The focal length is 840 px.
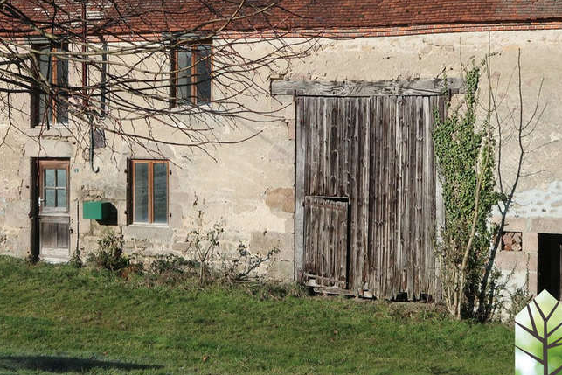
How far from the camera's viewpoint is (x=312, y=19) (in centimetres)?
1331

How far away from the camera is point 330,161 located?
1378cm

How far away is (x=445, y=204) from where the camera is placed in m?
13.1

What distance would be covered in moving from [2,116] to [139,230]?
3.39 metres

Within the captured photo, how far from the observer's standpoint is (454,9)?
13.0m

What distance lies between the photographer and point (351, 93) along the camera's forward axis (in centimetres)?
1360

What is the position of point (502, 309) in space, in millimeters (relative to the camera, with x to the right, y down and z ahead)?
(3311, 1825, 12881)

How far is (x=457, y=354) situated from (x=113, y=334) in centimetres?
465

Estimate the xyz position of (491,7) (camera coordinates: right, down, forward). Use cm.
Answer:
(323, -277, 1287)

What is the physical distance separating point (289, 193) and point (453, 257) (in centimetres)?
287

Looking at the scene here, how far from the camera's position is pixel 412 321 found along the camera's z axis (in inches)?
500

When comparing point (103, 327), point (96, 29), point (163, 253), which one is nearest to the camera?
point (96, 29)

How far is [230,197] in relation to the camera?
14319 millimetres

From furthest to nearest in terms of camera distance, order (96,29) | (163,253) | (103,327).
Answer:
1. (163,253)
2. (103,327)
3. (96,29)

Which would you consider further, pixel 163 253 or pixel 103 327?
pixel 163 253

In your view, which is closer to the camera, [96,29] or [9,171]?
[96,29]

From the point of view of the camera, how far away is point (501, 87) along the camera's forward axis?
12822 millimetres

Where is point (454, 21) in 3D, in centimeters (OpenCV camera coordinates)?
(265, -254, 1282)

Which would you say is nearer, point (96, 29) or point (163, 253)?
point (96, 29)

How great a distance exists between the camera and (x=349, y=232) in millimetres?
13729

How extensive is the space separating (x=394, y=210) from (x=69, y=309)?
17.4ft

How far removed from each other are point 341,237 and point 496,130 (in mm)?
2972

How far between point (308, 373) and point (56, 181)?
7473 mm
